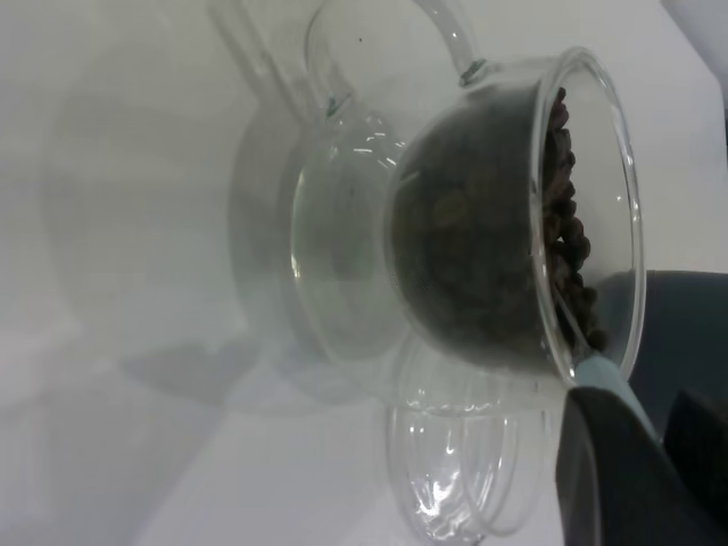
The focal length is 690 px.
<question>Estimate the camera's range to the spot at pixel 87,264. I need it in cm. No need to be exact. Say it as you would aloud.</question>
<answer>fifteen centimetres</answer>
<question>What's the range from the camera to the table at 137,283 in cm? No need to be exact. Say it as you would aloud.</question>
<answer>sixteen centimetres</answer>
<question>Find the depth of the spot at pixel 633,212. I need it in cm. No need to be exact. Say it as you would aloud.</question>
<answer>twenty-four centimetres</answer>
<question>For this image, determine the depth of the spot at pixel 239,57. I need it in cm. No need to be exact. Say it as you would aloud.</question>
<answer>nineteen centimetres</answer>
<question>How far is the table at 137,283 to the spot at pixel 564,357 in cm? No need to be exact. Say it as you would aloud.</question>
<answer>ten centimetres</answer>
